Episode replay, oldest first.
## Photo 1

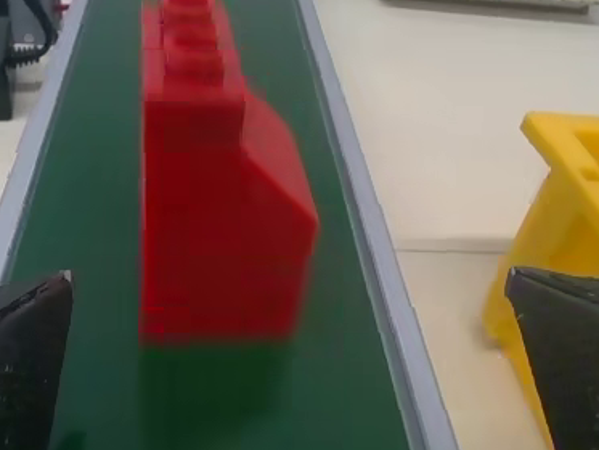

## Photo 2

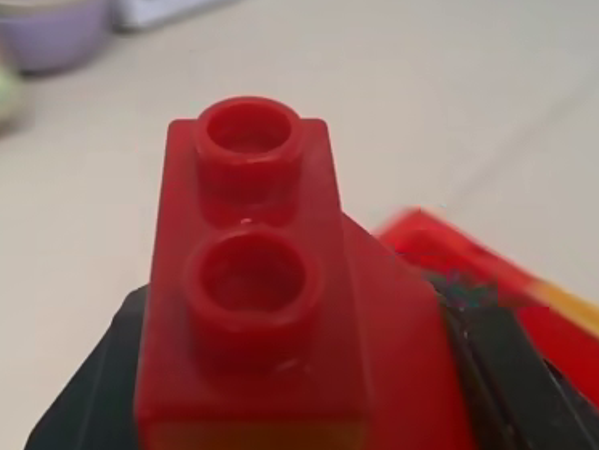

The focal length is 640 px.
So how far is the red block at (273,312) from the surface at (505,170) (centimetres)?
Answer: The direct distance between the red block at (273,312) and the surface at (505,170) works out to 42.8 cm.
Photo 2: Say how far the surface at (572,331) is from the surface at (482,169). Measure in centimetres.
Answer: In the real scene, the surface at (572,331) and the surface at (482,169) are separated by 23.8 cm, point to point.
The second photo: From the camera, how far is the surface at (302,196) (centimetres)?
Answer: Along the camera's viewing axis, the surface at (302,196) is 7.2 cm out.
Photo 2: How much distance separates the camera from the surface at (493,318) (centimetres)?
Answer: The camera's distance to the surface at (493,318) comes out to 7.8 cm.
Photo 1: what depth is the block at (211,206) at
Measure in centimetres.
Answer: The depth at the block at (211,206) is 10.7 cm.
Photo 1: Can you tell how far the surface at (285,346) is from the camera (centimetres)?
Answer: The depth at the surface at (285,346) is 13.0 cm.
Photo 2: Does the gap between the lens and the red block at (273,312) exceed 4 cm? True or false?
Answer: true
